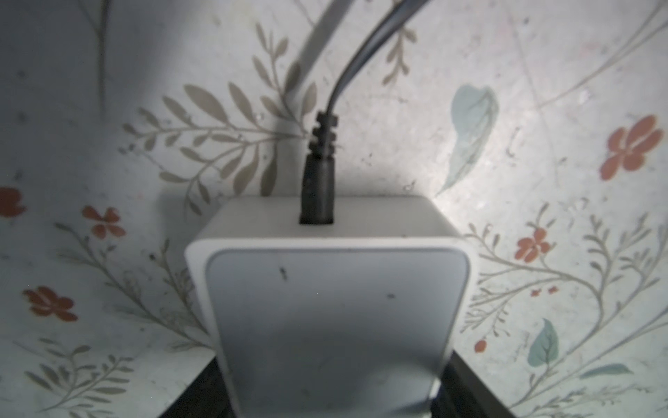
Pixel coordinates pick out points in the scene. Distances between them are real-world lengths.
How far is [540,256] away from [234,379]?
0.348 feet

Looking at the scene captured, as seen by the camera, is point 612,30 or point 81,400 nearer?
point 612,30

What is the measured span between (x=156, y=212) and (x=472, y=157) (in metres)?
0.096

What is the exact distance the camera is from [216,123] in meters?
0.062

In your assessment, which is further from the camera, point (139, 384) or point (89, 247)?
point (139, 384)

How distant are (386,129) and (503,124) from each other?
0.032m

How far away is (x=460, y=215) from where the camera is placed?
7.6 centimetres

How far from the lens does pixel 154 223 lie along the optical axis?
7.3 cm

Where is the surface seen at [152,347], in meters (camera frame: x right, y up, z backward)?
(-0.075, -0.054, -0.097)

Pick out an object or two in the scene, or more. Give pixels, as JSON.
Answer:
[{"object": "black power lead", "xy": [317, 188]}, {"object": "white switch", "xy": [336, 307]}]

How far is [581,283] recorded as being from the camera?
0.297 ft

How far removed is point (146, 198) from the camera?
0.070 m

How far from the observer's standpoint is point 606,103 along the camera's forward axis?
0.207ft

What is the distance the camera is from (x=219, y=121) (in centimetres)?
6.2

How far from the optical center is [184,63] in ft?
0.184

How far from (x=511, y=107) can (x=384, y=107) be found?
3.5 centimetres

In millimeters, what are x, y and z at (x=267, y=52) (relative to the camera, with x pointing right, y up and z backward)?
(-16, 35, -56)
